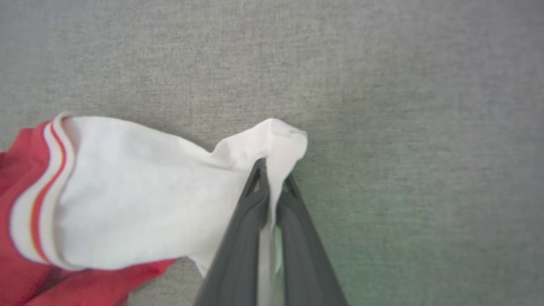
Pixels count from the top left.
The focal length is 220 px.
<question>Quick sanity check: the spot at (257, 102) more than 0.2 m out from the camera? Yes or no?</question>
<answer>No.</answer>
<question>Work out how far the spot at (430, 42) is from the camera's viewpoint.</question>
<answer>Approximately 9.7 cm.</answer>
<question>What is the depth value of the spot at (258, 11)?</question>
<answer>Approximately 10.5 cm.</answer>
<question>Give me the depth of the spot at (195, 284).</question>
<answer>Approximately 10.6 cm.</answer>
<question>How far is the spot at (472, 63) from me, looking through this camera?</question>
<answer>Approximately 9.5 cm.</answer>
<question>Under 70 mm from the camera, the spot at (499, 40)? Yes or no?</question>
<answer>No.</answer>
